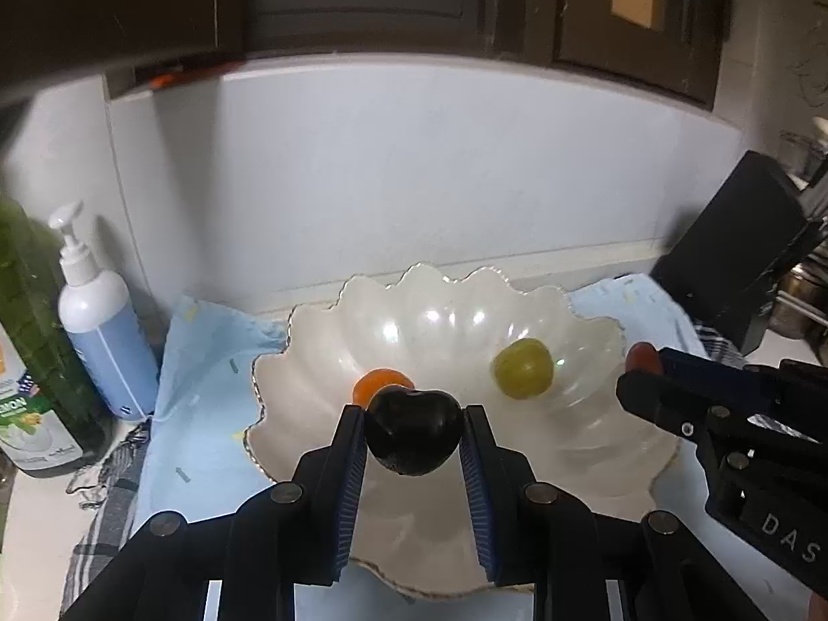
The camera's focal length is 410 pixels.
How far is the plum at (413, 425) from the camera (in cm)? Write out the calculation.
Real size ≈ 2.5 cm
Edge pixels: (407, 475), (418, 390)
Size in pixels = √((418 − 407)² + (475 − 390)²) = 86 px
Distance = focal length × real size / size in pixels = 410 × 2.5 / 86 = 11.9 cm
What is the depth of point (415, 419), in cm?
11.1
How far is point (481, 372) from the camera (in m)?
0.344
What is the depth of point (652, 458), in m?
0.217
